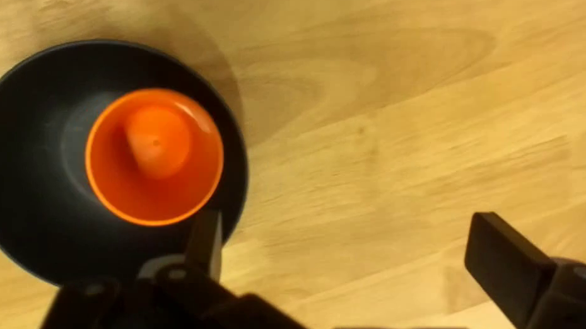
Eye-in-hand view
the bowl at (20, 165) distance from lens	32 centimeters
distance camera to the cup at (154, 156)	34 centimeters
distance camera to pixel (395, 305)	45 centimeters
